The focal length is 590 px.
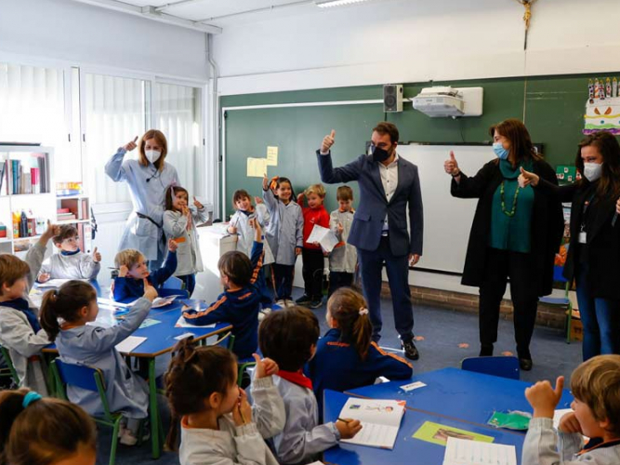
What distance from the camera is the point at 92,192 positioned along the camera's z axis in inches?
258

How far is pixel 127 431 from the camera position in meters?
3.14

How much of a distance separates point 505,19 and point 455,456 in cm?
468

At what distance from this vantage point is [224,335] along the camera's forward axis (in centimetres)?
324

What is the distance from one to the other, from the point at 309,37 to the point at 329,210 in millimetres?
1985

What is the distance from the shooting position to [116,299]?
3.80 m

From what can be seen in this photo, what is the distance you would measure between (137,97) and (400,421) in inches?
230

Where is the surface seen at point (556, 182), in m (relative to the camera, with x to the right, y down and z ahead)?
(1.65, -0.33, 3.94)

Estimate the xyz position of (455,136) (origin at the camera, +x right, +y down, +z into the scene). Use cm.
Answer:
(141, -93, 572)

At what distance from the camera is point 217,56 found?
760cm

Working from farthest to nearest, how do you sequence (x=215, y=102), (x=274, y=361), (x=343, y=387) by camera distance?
(x=215, y=102) → (x=343, y=387) → (x=274, y=361)

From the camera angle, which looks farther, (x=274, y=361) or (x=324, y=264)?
(x=324, y=264)

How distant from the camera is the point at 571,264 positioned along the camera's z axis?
3581 mm

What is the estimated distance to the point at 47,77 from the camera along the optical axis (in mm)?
5956

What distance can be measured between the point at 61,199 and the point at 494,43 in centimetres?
440

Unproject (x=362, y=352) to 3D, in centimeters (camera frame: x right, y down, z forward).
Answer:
(21, 48, 239)

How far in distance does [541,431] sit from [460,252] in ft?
14.1

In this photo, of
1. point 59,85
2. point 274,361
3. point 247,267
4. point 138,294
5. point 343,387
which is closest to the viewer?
point 274,361

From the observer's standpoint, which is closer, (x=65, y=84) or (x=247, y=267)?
(x=247, y=267)

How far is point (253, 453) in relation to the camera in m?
1.67

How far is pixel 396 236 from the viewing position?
4254 millimetres

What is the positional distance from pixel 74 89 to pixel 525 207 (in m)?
4.71

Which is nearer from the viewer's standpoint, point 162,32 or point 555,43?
point 555,43
